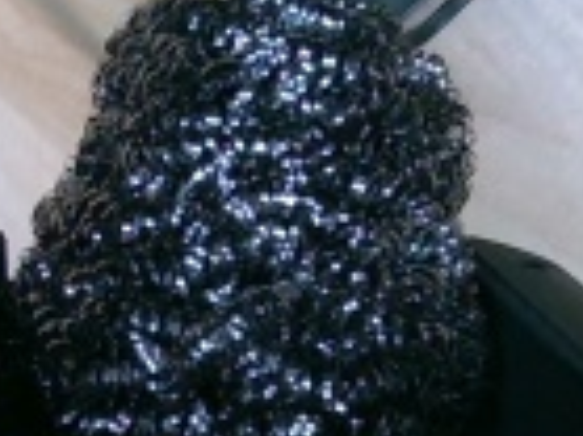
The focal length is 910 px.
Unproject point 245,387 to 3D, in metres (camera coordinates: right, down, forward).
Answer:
(-0.004, 0.014, 0.077)

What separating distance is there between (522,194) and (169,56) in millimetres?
167

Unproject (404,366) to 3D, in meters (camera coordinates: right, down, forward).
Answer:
(0.010, 0.013, 0.082)

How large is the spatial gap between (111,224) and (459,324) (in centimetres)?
3.4

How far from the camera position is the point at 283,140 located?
83 millimetres

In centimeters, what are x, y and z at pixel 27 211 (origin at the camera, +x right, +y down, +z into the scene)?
(-6.8, -0.2, 22.6)

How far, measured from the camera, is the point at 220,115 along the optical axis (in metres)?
0.083

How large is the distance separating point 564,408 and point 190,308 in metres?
0.034

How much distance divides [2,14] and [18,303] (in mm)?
155

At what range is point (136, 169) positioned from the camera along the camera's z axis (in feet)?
0.269

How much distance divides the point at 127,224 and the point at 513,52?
0.574 feet

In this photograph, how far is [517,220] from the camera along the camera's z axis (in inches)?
9.43

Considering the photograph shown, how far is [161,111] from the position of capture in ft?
0.275

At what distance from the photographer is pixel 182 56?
3.37 inches

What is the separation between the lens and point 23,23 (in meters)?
0.224

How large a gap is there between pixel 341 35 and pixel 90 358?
0.038m

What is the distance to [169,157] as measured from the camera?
0.269 feet

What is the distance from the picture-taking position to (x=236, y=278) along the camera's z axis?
79 mm
